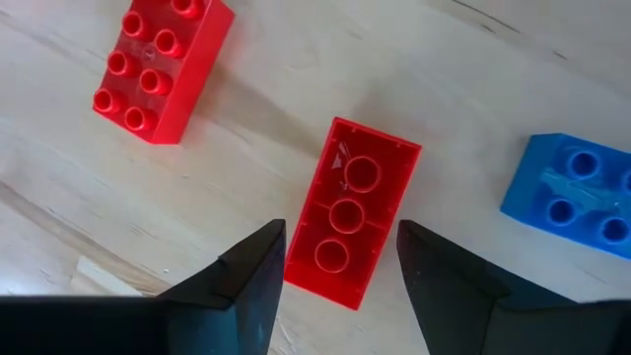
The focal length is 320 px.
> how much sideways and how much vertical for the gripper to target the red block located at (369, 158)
0.7cm right and 2.7cm up
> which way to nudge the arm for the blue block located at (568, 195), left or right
right
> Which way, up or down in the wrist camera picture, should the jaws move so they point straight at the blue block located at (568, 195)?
up
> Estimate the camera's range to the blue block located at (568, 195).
about 10.1cm
